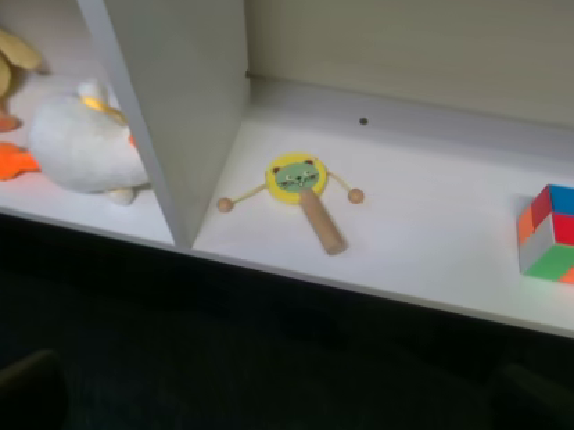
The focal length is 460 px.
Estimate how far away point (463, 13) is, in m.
0.355
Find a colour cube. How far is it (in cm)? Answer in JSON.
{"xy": [573, 235], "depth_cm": 30.2}
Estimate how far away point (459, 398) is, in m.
0.375
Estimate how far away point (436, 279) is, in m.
0.338
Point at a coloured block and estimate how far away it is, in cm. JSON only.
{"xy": [567, 197], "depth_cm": 31.9}
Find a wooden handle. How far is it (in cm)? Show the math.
Location: (333, 242)
Endpoints: (301, 190), (340, 253)
Size in pixels = √((340 − 301)² + (253 − 190)²) = 74 px
Real size ≈ 6.0 cm
Depth = focal length × real size ÷ size in pixels = 460 × 6.0 ÷ 74 = 37.3 cm
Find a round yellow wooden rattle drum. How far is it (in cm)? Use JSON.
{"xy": [296, 174], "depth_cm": 37.8}
